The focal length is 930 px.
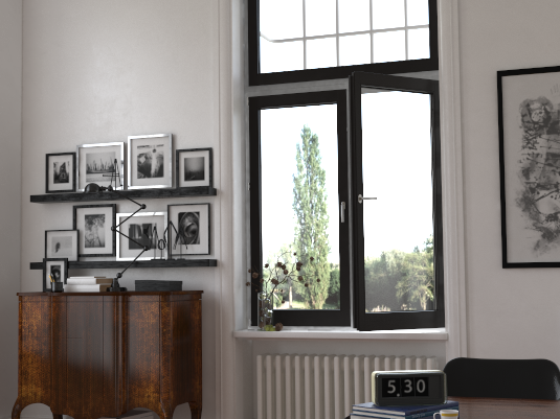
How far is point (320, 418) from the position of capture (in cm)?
665

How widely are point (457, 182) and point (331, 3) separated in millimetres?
1738

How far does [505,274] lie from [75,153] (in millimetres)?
3397

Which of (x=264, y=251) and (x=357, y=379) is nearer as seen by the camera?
(x=357, y=379)

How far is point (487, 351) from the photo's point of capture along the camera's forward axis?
6162mm

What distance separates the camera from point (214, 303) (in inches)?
269

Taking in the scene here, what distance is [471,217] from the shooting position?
20.5 ft

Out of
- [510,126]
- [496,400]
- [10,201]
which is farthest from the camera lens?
[10,201]

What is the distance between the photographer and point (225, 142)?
6849 mm

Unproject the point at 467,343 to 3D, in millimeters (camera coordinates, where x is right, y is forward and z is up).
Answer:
(1250, 6208, -894)

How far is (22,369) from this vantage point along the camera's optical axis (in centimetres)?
658

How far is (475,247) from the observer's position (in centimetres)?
623

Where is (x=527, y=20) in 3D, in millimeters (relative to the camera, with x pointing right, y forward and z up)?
(1647, 6217, 1264)

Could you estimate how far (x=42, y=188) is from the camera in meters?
7.37

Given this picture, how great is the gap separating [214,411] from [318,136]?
2171 millimetres

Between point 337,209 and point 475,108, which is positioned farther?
point 337,209

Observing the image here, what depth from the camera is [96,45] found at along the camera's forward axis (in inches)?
287

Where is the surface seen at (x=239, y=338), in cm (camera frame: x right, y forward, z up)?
(-30, 683, -95)

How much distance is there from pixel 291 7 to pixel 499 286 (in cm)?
263

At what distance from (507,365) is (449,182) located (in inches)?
72.4

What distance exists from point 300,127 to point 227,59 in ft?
2.46

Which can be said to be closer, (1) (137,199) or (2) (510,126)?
(2) (510,126)

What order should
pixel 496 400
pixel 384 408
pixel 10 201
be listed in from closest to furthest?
1. pixel 384 408
2. pixel 496 400
3. pixel 10 201
